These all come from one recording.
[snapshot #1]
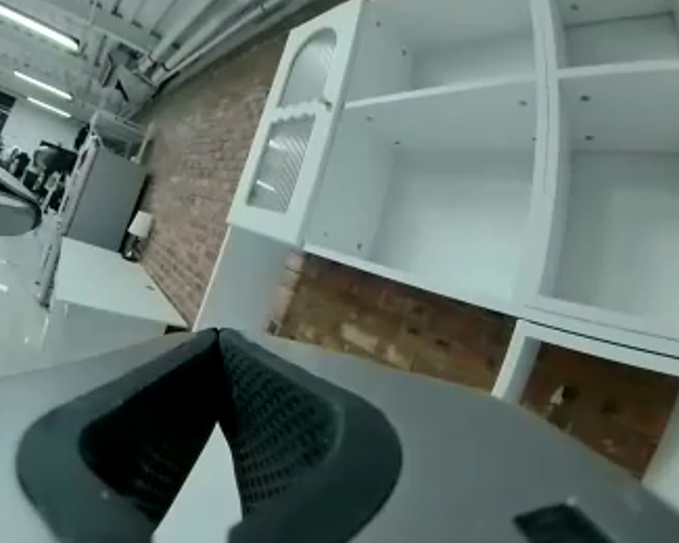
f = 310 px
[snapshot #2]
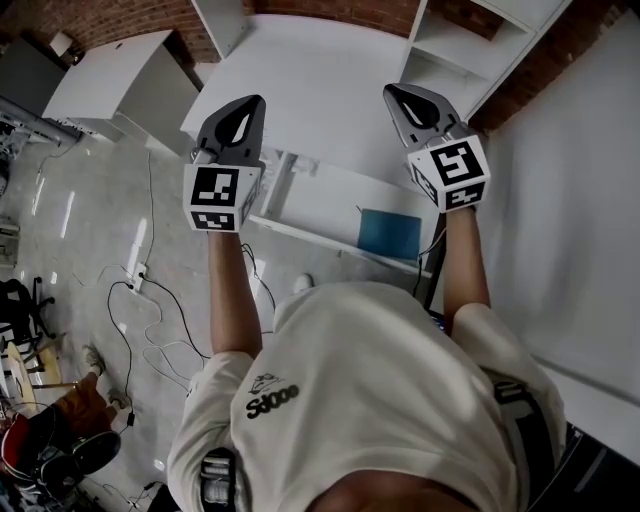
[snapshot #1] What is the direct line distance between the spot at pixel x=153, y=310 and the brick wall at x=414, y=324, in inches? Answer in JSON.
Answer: {"estimate_in": 46.3}
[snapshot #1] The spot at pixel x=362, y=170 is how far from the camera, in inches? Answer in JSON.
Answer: {"estimate_in": 29.6}
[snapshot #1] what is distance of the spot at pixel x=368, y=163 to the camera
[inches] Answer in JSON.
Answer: {"estimate_in": 30.0}
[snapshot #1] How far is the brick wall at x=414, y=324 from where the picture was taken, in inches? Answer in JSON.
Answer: {"estimate_in": 32.5}
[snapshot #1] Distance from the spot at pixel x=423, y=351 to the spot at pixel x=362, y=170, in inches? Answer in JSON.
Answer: {"estimate_in": 17.6}
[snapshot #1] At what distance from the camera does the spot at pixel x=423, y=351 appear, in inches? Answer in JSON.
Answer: {"estimate_in": 31.6}
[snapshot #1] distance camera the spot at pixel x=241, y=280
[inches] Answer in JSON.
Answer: {"estimate_in": 36.1}
